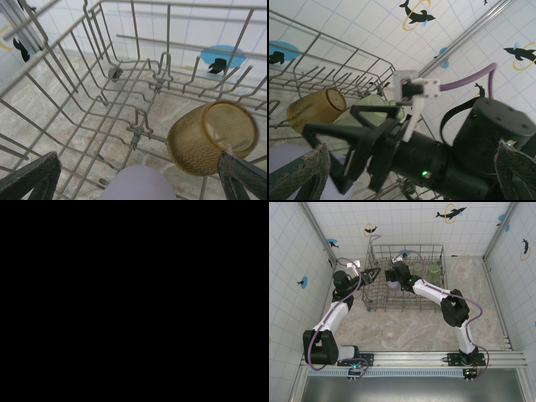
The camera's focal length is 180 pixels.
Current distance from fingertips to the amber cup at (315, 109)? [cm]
Roughly 25.3 cm.

